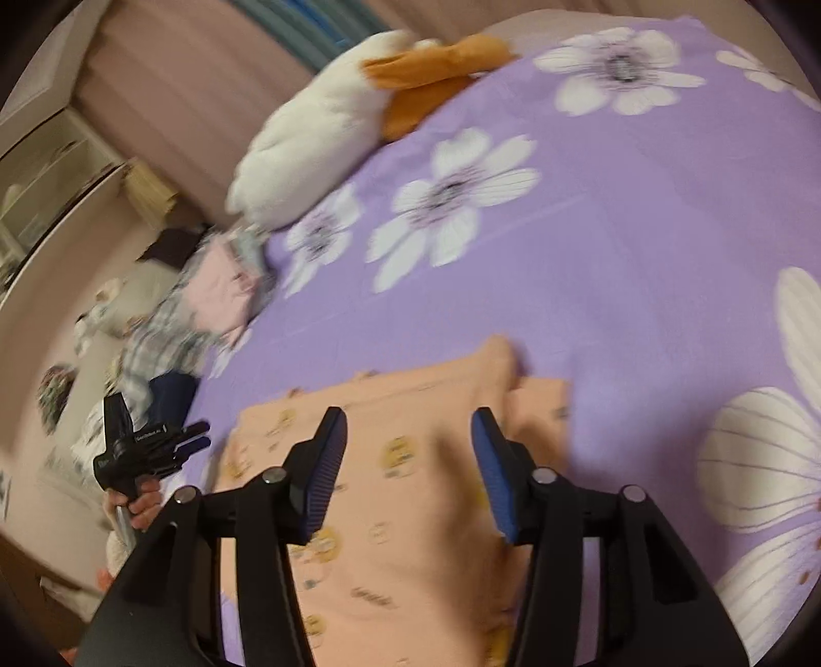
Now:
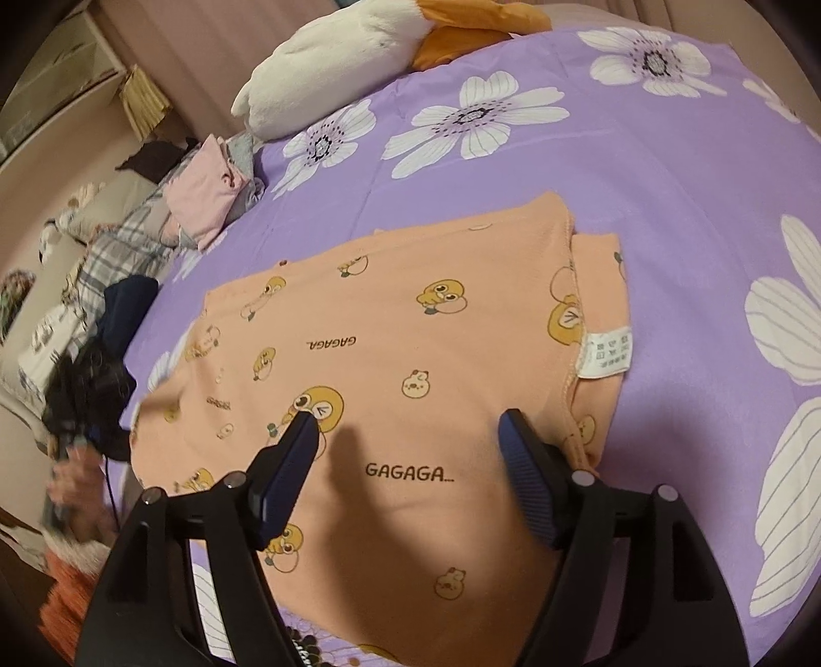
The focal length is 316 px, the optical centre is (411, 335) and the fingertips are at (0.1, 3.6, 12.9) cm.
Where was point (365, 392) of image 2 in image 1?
[354, 534]
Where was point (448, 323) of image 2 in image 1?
[406, 484]
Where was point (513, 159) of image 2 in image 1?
[479, 264]
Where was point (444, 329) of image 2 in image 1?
[403, 489]
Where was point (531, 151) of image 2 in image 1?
[496, 249]
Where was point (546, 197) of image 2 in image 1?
[487, 345]
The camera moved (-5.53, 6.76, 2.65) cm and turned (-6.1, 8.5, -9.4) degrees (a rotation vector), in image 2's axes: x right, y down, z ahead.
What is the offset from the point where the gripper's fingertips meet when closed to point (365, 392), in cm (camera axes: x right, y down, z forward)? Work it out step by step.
Match in image 1: (354, 534)
Lens distortion: too large to triangulate
Depth ≈ 13.8 cm
Right of the camera = (x - centre x) · depth / focal length = (365 - 411) · 13.8 / 316 = -2.0 cm
Down from the camera = (y - centre y) · depth / focal length = (392 - 335) · 13.8 / 316 = 2.5 cm
Offset = (right, down, depth) - fingertips = (-2.0, 2.5, 13.8) - (0.1, 3.6, 12.9) = (-2.1, -1.1, 0.9) cm
Between the fingers? maybe
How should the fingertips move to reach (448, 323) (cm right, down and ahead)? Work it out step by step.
Match in image 1: (406, 484)
Lens distortion: too large to triangulate
Depth ≈ 14.2 cm
Right of the camera = (x - centre x) · depth / focal length = (448 - 411) · 14.2 / 316 = 1.7 cm
Down from the camera = (y - centre y) · depth / focal length = (323 - 335) · 14.2 / 316 = -0.5 cm
Offset = (right, down, depth) - fingertips = (1.7, -0.5, 14.2) - (0.1, 3.6, 12.9) = (1.6, -4.1, 1.3) cm
Between the fingers? no
